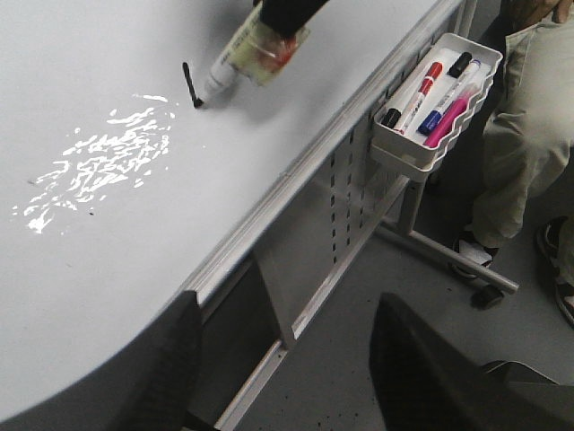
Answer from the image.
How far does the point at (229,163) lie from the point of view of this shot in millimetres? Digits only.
279
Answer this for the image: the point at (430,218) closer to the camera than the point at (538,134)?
No
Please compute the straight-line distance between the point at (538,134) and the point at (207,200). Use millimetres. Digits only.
722
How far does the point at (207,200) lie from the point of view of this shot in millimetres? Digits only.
273
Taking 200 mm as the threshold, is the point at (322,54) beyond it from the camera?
Yes
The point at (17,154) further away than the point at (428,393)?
Yes
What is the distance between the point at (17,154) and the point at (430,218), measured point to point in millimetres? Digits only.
1199
